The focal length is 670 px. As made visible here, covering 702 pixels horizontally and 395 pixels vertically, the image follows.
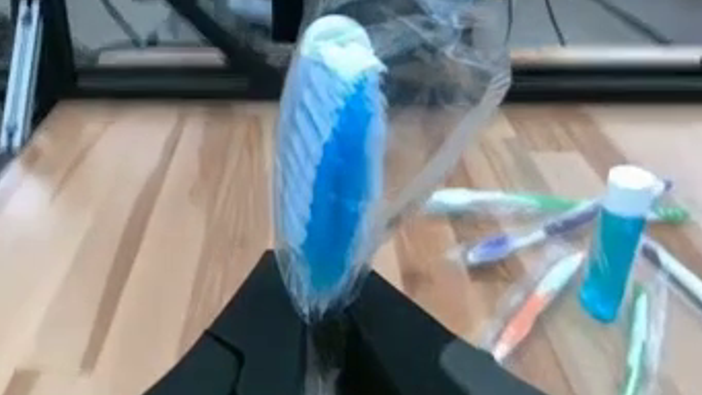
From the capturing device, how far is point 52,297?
406 millimetres

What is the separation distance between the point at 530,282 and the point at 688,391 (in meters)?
0.10

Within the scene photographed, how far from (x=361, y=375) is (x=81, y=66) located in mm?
715

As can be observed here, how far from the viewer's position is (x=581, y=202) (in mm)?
530

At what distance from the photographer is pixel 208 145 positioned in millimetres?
597

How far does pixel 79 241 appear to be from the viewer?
1.500 feet

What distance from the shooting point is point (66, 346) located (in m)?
0.37

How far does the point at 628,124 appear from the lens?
67.2cm

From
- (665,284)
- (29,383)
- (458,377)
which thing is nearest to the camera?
(458,377)

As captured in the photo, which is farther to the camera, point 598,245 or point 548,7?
point 548,7

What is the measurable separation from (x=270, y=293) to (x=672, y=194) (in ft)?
1.76

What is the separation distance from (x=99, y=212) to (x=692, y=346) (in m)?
0.40

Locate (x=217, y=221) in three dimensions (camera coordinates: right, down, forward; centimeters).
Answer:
(-10.0, 1.8, 49.2)

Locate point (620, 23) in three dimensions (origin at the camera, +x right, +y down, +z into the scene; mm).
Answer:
(1445, -953, 3849)

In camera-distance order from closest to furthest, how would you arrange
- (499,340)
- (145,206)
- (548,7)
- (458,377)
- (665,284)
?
(458,377) → (499,340) → (665,284) → (145,206) → (548,7)

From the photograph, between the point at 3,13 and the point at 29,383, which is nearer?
the point at 29,383

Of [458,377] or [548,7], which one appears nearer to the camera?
[458,377]

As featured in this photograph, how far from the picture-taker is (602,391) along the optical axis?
375mm

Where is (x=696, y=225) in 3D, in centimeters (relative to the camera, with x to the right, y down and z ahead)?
(24.4, 1.9, 52.2)

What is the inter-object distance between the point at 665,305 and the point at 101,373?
336 millimetres

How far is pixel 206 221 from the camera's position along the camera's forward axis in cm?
49.1

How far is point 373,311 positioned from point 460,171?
502 millimetres

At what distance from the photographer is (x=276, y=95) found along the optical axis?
2.240ft
